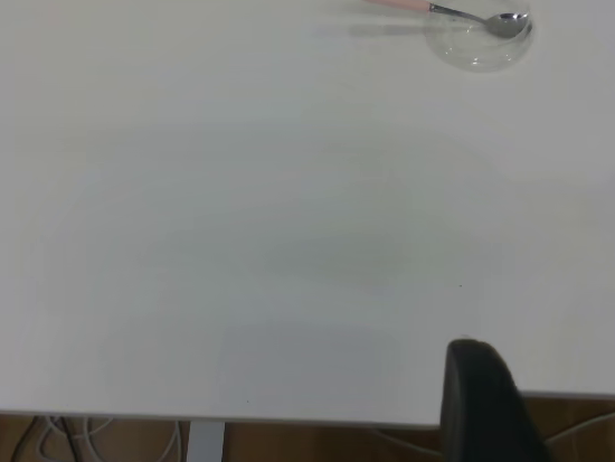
Seen from the camera, the surface at (347, 114) lies at a depth of 0.552 m.
Along the camera's viewing axis, the surface at (103, 300) is 0.487 m out.
The surface at (360, 321) has a depth from the camera of 0.479 m.
A straight line from the surface at (347, 114) to the surface at (54, 300) would be 0.263 m long.
The surface at (330, 46) lies at roughly 0.582 m from the camera.
The real-world distance between the surface at (550, 361) and the surface at (360, 321) is approximately 0.130 m.
From the viewpoint of this photo, the surface at (54, 300) is 0.488 m away.
From where the picture was taken, the surface at (550, 361) is about 0.466 m away.
